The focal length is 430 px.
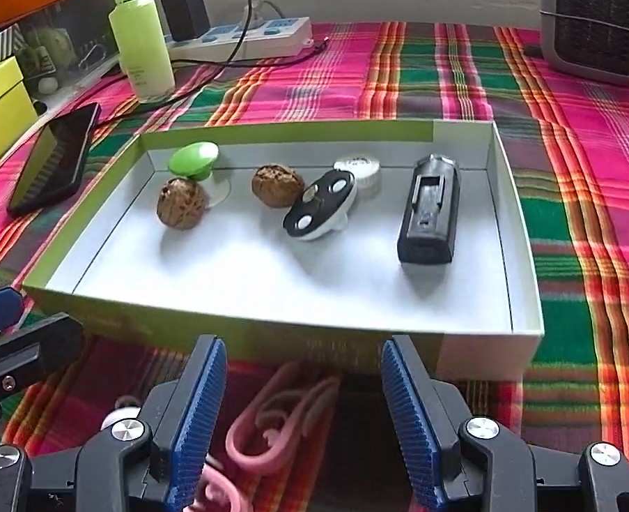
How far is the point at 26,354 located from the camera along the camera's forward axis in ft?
0.377

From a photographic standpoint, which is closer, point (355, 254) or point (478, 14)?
point (355, 254)

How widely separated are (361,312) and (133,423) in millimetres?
130

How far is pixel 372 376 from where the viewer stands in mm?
171

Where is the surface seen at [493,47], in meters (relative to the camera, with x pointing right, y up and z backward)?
(0.198, 0.225, -0.401)

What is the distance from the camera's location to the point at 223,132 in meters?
0.267

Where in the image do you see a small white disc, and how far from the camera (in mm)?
(357, 171), 235 mm

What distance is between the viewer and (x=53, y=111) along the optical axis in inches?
18.78

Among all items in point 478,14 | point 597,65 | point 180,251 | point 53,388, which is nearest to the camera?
point 53,388

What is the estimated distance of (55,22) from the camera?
1.556 ft

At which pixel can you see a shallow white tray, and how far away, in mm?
(519, 253), 173 mm

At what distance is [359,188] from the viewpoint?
0.236m

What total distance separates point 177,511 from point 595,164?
0.301m

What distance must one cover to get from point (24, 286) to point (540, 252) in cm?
26.9

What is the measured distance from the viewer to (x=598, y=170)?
238 mm

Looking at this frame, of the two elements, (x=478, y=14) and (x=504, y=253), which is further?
(x=478, y=14)

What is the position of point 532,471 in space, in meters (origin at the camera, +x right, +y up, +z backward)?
(0.040, -0.040, -0.065)

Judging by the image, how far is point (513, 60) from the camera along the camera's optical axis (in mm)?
374

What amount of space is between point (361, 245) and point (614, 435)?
0.154 meters
